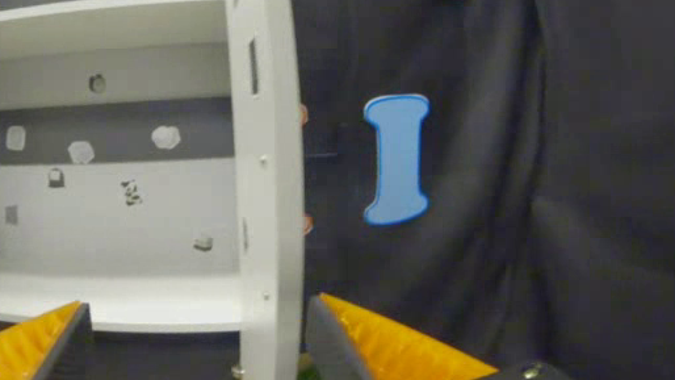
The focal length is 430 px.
> I'd like the distance from the camera to point column 369, row 91. Give it in centimetres. Use a full sentence.
The camera is separated from point column 369, row 91 by 88.7 centimeters.
> From where this photo was taken, how far away is point column 355, row 237? Give it in centimetres. Use a full sentence.
The range from the camera to point column 355, row 237 is 96.0 centimeters.
> Which one is farther, camera-wise: point column 130, row 162 or point column 271, row 34? Use a full sentence.
Of the pair point column 130, row 162 and point column 271, row 34, the one farther out is point column 130, row 162.
> Distance of point column 369, row 91 relative to point column 355, row 237? Give it in centimetres. Use a full sentence.
distance from point column 355, row 237 to point column 369, row 91 is roughly 36.3 centimeters
> What's the camera depth reading for point column 209, row 374? Give it in centimetres. Use a full sentence.
The camera is separated from point column 209, row 374 by 69.7 centimeters.
> need distance point column 209, row 374 to point column 271, row 34
Give it in centimetres. Use a full sentence.
Between point column 209, row 374 and point column 271, row 34, the distance is 71.1 centimeters.
